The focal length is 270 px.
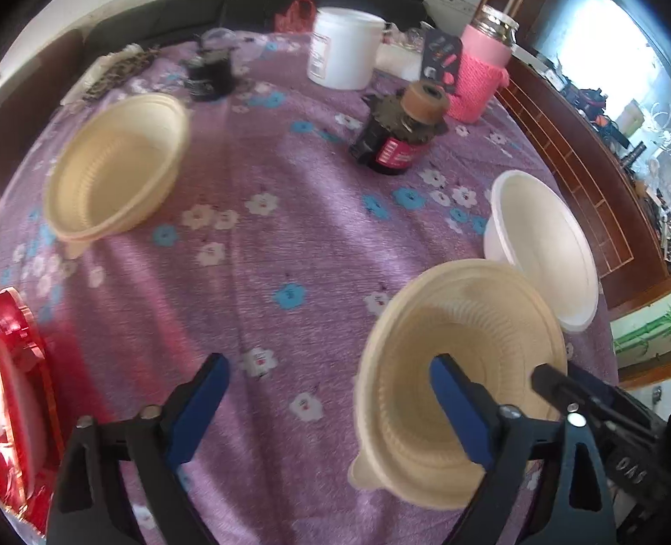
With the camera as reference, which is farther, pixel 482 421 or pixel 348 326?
pixel 348 326

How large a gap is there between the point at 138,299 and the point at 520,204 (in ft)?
1.09

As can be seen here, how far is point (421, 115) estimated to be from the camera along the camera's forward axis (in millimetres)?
161

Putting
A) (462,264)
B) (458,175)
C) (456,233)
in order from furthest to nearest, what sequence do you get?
(458,175) > (456,233) > (462,264)

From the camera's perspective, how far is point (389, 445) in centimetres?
11.1

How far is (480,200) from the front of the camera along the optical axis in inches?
9.40

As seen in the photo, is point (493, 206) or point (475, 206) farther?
point (475, 206)

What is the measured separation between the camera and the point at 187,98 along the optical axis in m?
0.24

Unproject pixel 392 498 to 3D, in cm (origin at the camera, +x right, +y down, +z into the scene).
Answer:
(3.8, 14.6, 12.3)

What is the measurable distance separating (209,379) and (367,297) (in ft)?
0.38

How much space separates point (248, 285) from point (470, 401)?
0.467ft

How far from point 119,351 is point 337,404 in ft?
0.49

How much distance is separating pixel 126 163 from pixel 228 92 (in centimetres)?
15.1

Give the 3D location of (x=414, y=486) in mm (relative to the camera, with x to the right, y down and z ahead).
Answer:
(40, 107, 97)

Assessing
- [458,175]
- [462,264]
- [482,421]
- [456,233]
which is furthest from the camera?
[458,175]

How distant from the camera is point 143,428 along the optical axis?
0.06 meters

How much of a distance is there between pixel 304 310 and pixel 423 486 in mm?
128

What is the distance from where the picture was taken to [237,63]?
0.29m

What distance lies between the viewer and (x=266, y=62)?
0.29m

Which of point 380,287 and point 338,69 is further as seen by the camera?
point 338,69

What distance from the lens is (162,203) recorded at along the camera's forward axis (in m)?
0.18

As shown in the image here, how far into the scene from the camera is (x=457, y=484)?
0.10 m

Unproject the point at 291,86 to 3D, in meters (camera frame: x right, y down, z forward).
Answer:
(-0.053, -0.234, 0.271)
